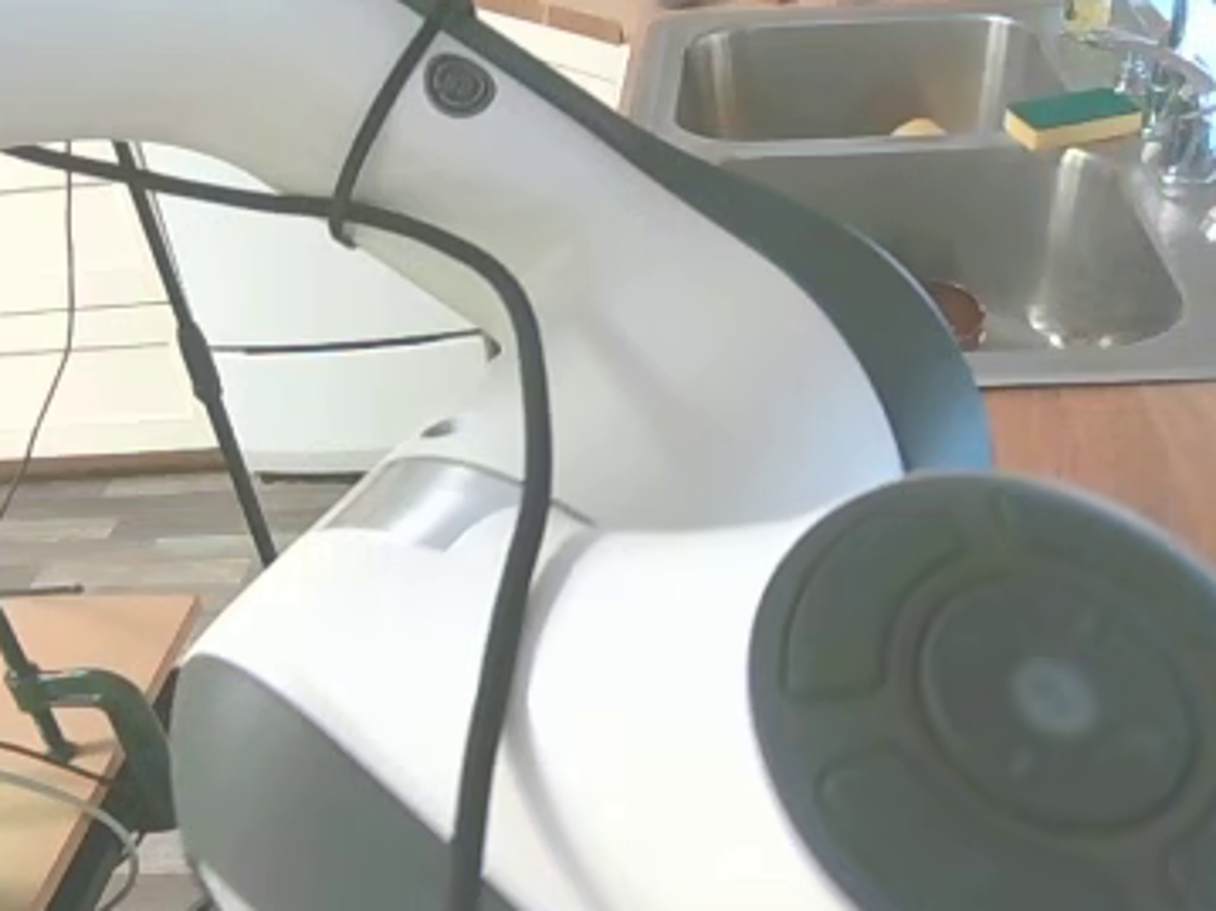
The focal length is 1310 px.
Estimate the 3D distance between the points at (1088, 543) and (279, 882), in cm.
11.8
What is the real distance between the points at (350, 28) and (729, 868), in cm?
18.8
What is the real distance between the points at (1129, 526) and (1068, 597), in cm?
1.7
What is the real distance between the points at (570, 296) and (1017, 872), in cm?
16.0
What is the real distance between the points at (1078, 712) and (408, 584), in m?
0.097
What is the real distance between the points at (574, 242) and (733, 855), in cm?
15.3
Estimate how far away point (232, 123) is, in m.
0.288
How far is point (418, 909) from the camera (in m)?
0.175
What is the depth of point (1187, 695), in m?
0.148
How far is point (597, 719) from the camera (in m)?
0.164
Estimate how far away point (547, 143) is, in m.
0.269
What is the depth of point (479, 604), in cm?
18.6
